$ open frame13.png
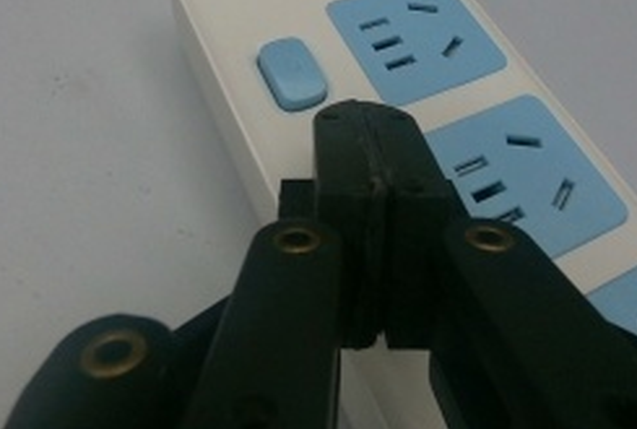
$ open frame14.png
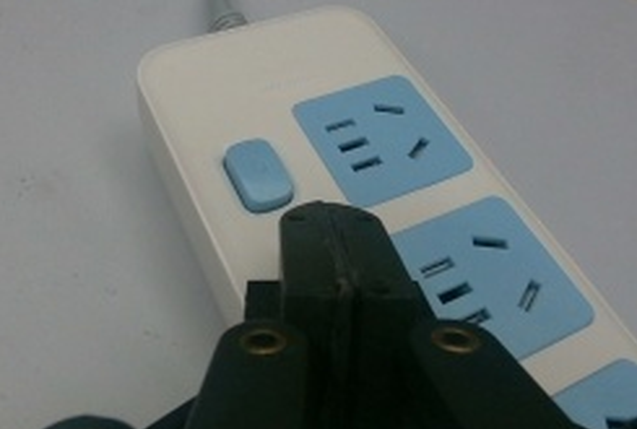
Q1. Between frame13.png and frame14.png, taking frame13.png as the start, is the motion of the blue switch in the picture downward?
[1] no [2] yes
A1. [2] yes

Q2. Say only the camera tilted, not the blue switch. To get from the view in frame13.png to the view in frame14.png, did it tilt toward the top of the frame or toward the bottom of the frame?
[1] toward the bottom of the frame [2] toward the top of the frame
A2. [2] toward the top of the frame

